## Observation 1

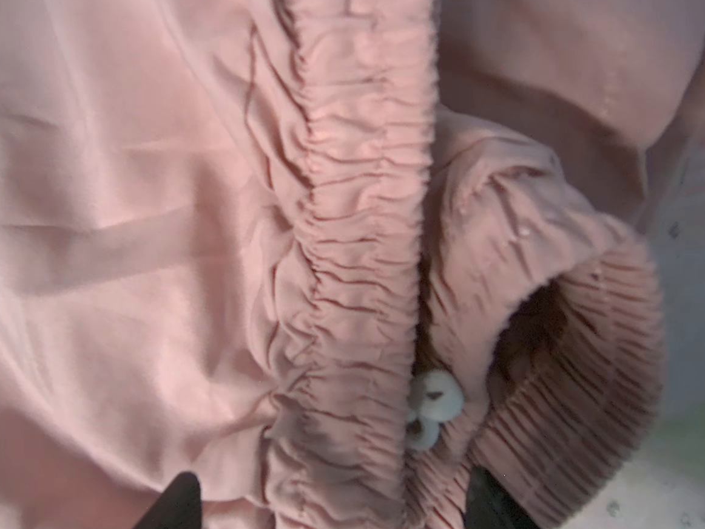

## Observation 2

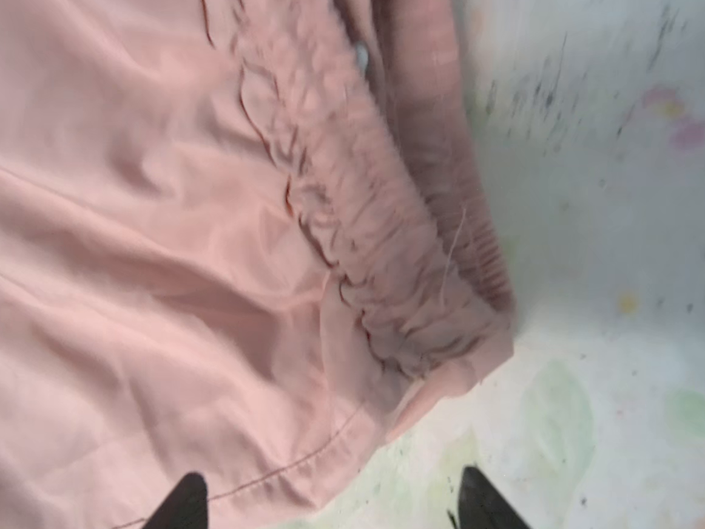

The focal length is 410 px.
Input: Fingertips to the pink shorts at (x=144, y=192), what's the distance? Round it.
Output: 12 centimeters
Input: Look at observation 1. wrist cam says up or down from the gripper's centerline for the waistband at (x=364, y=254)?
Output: Up
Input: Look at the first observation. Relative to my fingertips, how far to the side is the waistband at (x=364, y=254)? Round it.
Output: Right 1 centimeter
